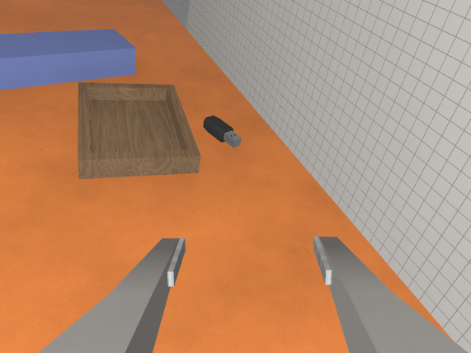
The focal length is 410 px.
How far does the plug at [221, 131] sit to either side of the jaws? Use a full sentence.
=> The left/right gap between the gripper fingers and the plug at [221, 131] measures 21mm to the left.
sideways + vertical offset from gripper axis to the block at [56, 58]
Use a full sentence.
=> Pointing the fingers straight at the block at [56, 58] calls for a shift of 158mm to the left and 67mm up.
Where is the tray at [133, 130] left-right relative to the gripper fingers, and how far? Use a full sentence.
=> Seen from the wrist camera, the tray at [133, 130] is offset from the fingertips by 87mm to the left.
Which direction, left or right, aligns the end effector with point [292, 59]? Use a full sentence.
=> Relative to the end effector, point [292, 59] falls on the right.
How far the fingers are from point [208, 342]? Use a full sentence.
=> Distance from the claw tips to point [208, 342] is estimated at 62mm.
Please estimate how far the tray at [133, 130] lies ahead of the gripper tips along its pointing axis. Use a full sentence.
=> The tray at [133, 130] lies ahead of the gripper tips, along the gripper axis, by 159mm.
How far to go forward till I'm level with the block at [56, 58]? Use a full sentence.
=> Counting only the direction the gripper points, the block at [56, 58] is ahead of the jaw tips by 203mm.
